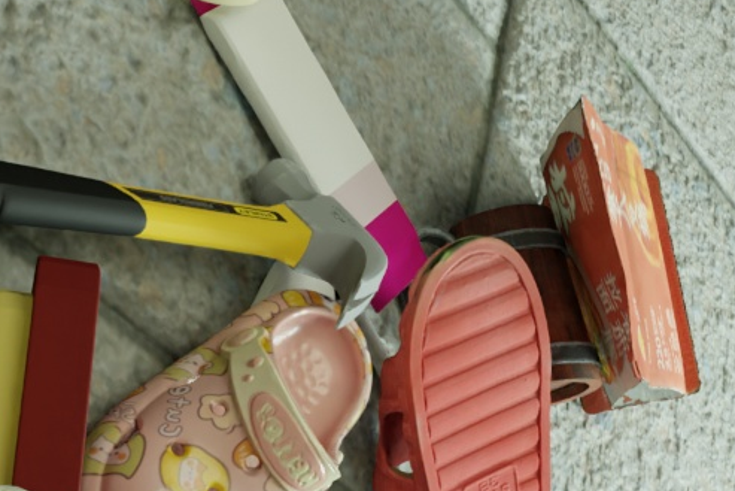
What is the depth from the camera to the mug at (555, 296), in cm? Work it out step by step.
Opposite edges: (497, 207), (557, 404)
Actual size across the line of sight: about 12.4 cm
Size in pixels = sqrt((557 - 497)^2 + (404 - 207)^2) = 206 px
Focal length: about 1370 px
Depth = focal length * actual size / size in pixels = 1370 * 12.4 / 206 = 82.5 cm
